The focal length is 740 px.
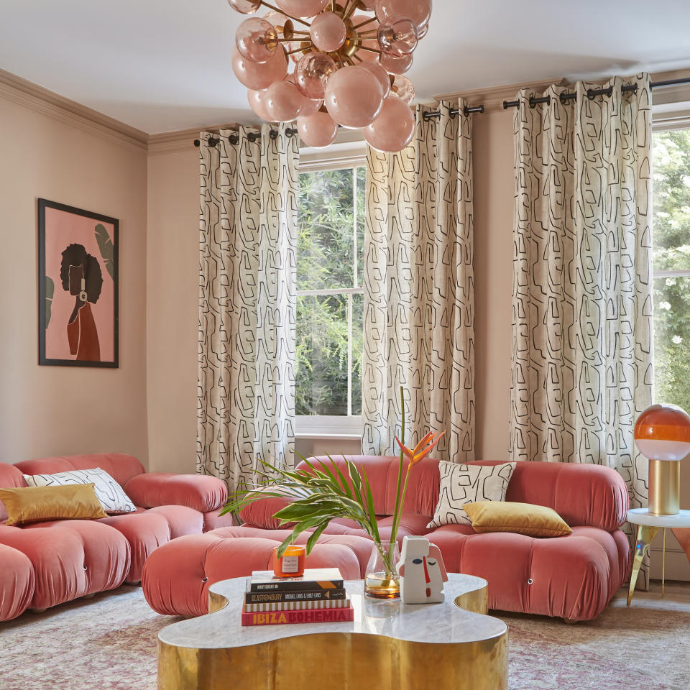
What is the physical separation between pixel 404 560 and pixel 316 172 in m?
3.80

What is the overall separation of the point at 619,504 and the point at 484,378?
119 cm

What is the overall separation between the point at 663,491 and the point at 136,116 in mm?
4243

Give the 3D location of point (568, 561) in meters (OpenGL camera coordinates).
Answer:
(1.04, -1.01, -3.43)

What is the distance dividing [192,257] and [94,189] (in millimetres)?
863

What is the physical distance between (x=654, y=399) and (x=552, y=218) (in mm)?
1279

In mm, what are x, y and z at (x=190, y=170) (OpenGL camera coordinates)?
(-1196, 1353, -5734)

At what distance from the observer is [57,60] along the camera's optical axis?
4371 millimetres

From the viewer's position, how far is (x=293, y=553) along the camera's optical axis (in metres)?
2.36

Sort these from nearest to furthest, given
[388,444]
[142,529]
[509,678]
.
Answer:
[509,678] < [142,529] < [388,444]

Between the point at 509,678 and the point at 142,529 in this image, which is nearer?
the point at 509,678

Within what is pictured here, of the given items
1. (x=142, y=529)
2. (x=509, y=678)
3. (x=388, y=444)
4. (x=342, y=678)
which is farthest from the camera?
(x=388, y=444)

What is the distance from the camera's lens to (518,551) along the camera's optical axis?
11.6 ft

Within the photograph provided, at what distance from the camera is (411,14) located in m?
2.43

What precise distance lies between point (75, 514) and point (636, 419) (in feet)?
10.6

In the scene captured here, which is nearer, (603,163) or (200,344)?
(603,163)

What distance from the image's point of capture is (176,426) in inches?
225

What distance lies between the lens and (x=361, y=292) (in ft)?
17.6

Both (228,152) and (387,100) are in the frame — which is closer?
(387,100)

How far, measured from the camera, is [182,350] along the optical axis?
18.7ft

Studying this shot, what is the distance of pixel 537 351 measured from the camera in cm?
460

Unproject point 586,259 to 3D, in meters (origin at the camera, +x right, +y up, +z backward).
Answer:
(1.46, 0.52, -4.48)

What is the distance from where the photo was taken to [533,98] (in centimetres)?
466
